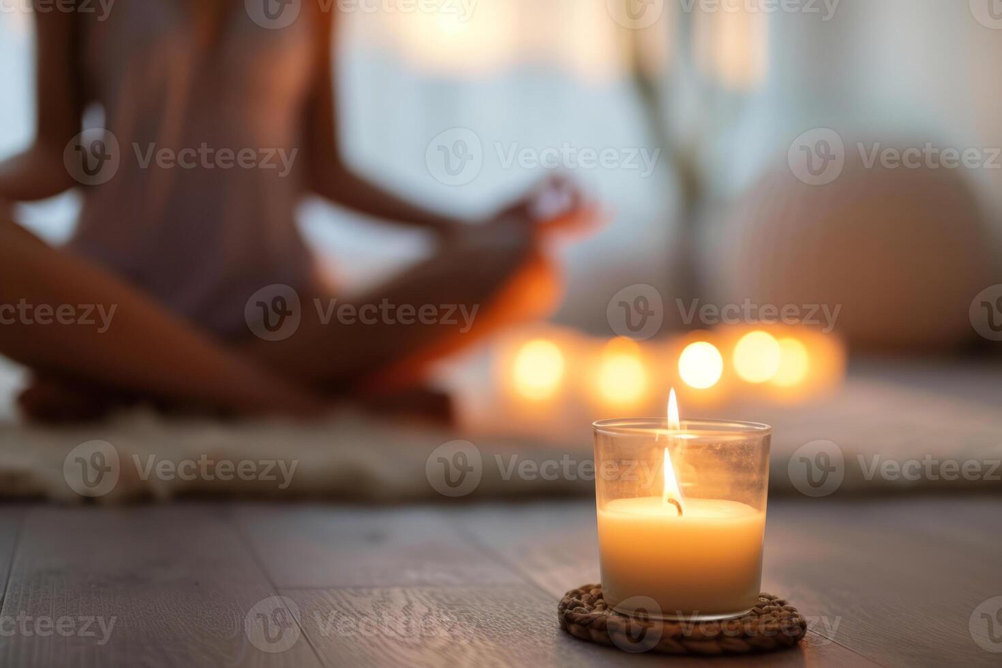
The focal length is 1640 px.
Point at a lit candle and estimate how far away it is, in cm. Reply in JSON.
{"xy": [675, 523], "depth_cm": 69.6}
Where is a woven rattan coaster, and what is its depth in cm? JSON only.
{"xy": [681, 633], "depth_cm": 69.2}
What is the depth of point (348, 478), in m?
0.98
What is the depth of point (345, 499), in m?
0.97
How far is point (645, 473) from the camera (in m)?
0.71
